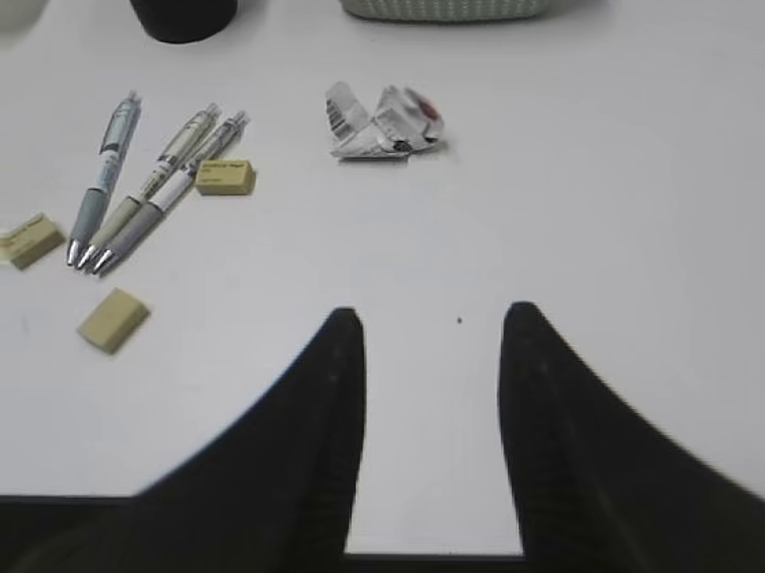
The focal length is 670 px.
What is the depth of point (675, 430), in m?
0.329
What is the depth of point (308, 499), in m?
0.072
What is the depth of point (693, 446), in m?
0.324
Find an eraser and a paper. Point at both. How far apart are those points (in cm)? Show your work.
Eraser: pixel (119, 313), depth ≈ 36.8 cm
Paper: pixel (405, 127), depth ≈ 42.8 cm
Difference in the image plane ≈ 18.8 cm
Depth difference = 42.8 - 36.8 = 6.0 cm
Total distance = √(difference in the image plane² + depth difference²) = √(18.8² + 6.0²) = 19.7 cm
